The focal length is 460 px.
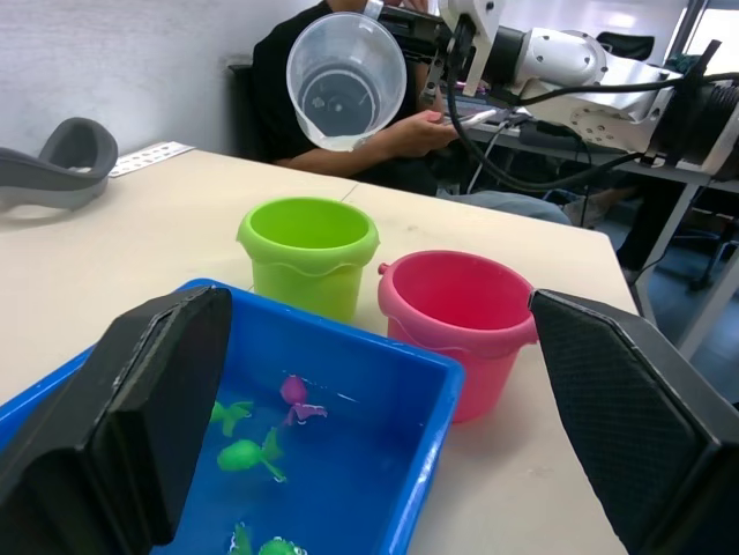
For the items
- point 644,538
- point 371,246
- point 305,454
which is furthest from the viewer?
point 371,246

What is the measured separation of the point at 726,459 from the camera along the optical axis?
0.055 metres

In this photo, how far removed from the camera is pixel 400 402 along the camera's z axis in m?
0.296

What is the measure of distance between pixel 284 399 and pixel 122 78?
674 millimetres

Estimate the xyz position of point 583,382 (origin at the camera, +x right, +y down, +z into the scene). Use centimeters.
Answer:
(3.9, 1.9, 7.9)

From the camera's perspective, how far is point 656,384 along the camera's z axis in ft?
0.206

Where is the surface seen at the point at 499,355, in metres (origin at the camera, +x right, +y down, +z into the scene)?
(0.086, 0.051, 0.289)

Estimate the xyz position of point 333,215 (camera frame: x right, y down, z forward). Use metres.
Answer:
(-0.032, -0.059, 0.445)

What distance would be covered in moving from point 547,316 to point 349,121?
308 millimetres

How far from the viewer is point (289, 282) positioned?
36.2 centimetres

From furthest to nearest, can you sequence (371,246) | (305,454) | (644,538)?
1. (371,246)
2. (305,454)
3. (644,538)

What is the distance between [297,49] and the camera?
0.362 metres

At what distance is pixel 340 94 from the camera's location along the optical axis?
0.363m

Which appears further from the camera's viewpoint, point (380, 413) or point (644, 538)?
point (380, 413)

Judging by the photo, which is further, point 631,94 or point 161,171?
point 161,171

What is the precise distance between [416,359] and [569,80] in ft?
0.814

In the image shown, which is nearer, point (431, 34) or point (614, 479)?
point (614, 479)

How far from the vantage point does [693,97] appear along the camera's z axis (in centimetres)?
32.4

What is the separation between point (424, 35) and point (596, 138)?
167 millimetres

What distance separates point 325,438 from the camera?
0.296m

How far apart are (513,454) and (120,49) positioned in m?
0.807

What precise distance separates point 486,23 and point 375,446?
11.85 inches

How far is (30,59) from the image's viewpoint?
23.79 inches
